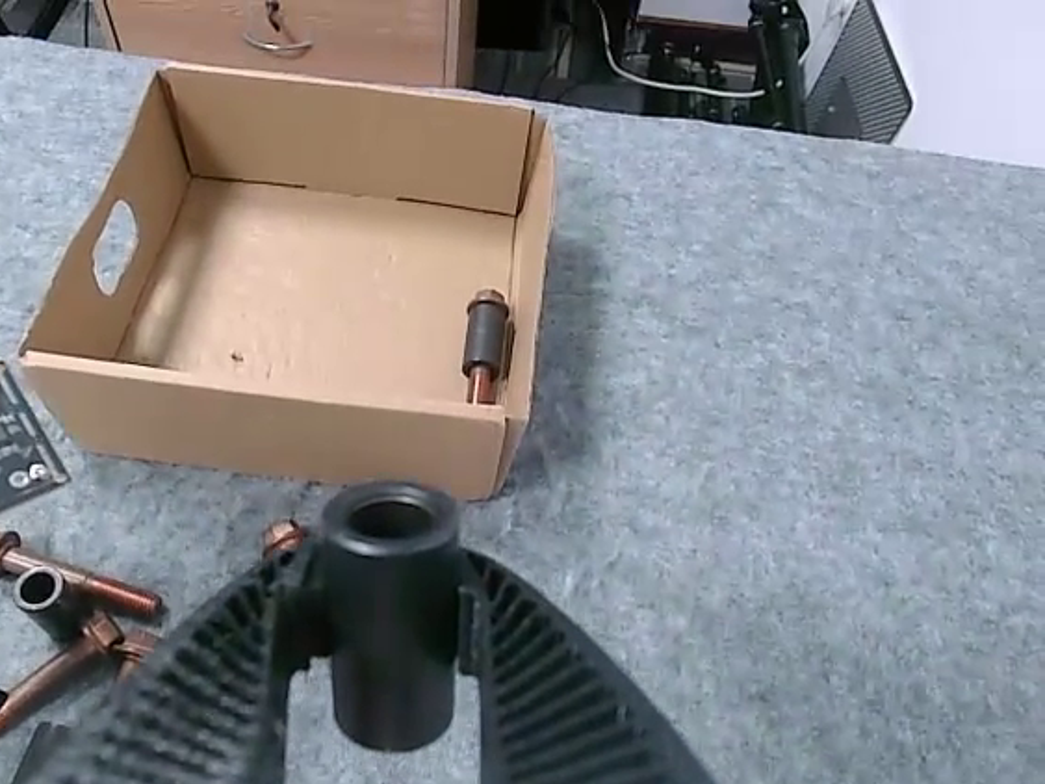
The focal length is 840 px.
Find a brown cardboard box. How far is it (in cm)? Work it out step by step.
Location: (325, 222)
Edges: (264, 473), (310, 80)
Span in pixels = √((310 − 264)² + (473 − 80)²) = 396 px
Real span ≈ 18.6 cm
Depth = focal length × real span / span in pixels = 840 × 18.6 / 396 = 39.5 cm
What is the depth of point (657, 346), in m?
0.40
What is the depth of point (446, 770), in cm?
30.0
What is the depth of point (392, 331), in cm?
39.8
